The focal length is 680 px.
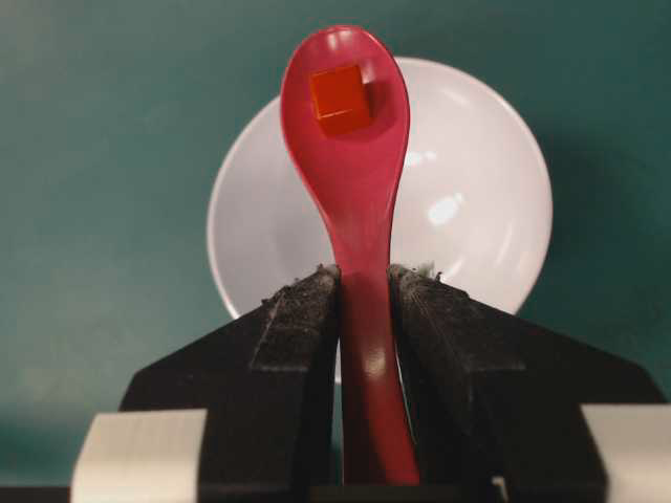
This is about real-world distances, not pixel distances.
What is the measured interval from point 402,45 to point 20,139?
24.8cm

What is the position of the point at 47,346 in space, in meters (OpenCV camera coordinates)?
(-0.161, 0.048, 0.386)

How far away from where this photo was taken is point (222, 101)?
40.6 cm

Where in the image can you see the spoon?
[351, 157]

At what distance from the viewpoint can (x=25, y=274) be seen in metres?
0.404

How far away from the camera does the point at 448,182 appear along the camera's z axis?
0.333 meters

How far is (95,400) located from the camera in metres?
0.369

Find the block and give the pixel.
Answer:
(339, 96)

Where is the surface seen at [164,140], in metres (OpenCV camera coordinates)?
(-0.100, -0.072, 0.408)

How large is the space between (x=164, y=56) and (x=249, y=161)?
0.149 metres

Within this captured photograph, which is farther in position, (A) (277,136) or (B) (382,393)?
(A) (277,136)

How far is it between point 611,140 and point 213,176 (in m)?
0.215

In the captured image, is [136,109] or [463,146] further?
[136,109]

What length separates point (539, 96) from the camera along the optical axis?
0.358 meters

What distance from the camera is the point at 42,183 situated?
0.421 metres

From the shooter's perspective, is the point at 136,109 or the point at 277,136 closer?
the point at 277,136

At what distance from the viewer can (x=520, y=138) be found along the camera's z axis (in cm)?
28.9

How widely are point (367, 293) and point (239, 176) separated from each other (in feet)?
0.576

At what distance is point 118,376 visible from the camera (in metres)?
0.370

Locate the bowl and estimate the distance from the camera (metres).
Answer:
(472,199), 0.323 metres
